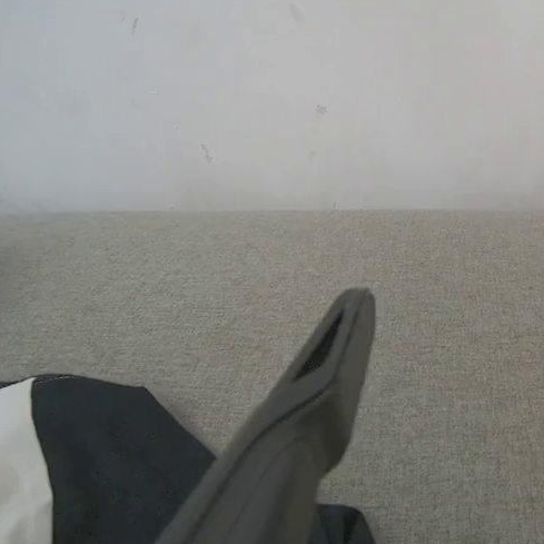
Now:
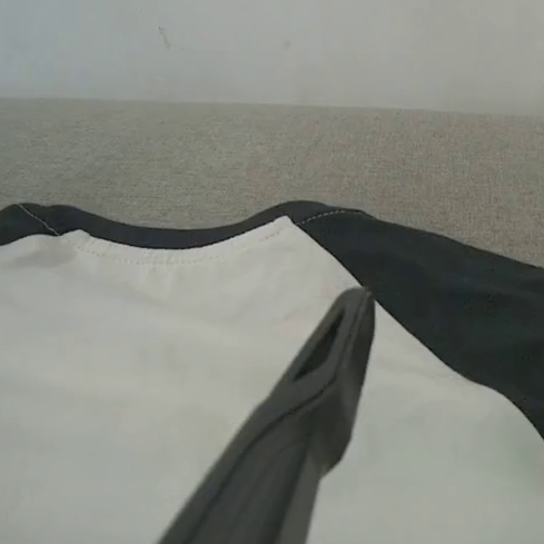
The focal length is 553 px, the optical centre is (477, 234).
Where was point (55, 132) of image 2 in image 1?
[126, 250]
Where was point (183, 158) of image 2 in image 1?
[238, 270]
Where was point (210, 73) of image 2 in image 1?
[244, 180]
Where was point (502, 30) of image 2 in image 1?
[498, 136]
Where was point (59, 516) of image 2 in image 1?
out of view
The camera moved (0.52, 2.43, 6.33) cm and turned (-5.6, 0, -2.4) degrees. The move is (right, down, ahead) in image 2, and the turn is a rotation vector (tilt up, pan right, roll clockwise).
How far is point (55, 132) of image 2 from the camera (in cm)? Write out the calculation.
In image 1: (126, 250)
Lens distortion: too large to triangulate
Estimated depth: about 33.3 cm
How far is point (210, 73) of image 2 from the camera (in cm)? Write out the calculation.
In image 1: (244, 180)
Lens distortion: small
Corrected for the turn = (244, 180) rotated by (5.6, 0, 2.4) degrees = (244, 115)
Disparity in y = 115 - 73 = 42 px
Pixels from centre = 115 - 234 = -119 px
Depth = (focal length * move down - pixels from centre * move ahead) / disparity = (553 * 2.43 - (-119) * 6.33) / 42 = (1343.79 - (-753.27)) / 42 = 2097.06 / 42 = 49.9 cm
